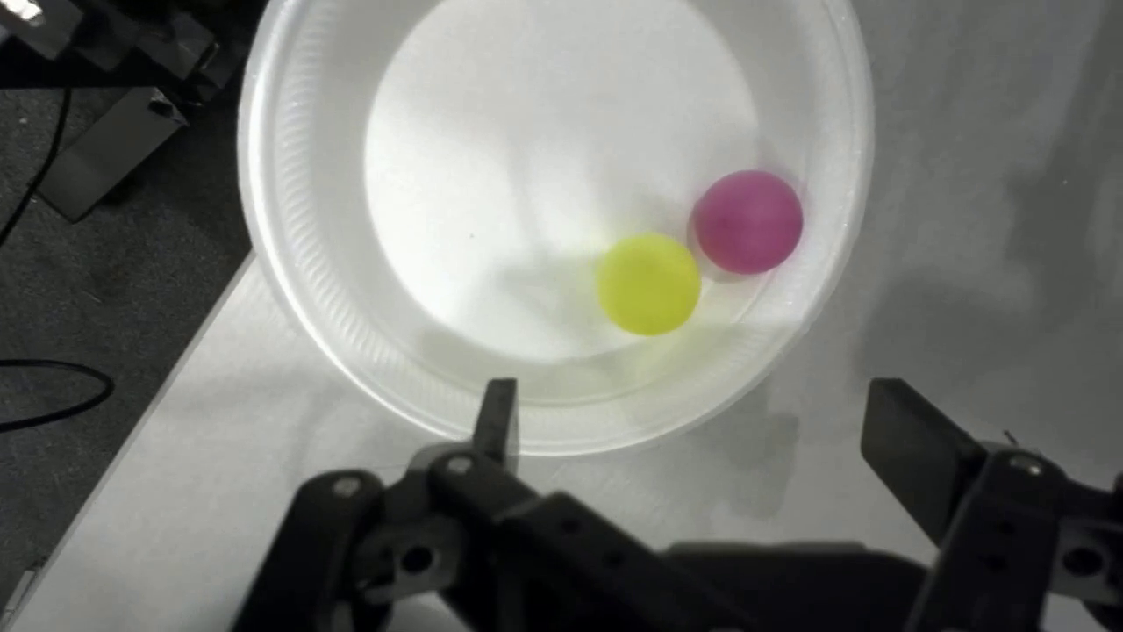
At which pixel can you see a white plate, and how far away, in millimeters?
(544,96), 239 millimeters
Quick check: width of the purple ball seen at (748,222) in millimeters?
41
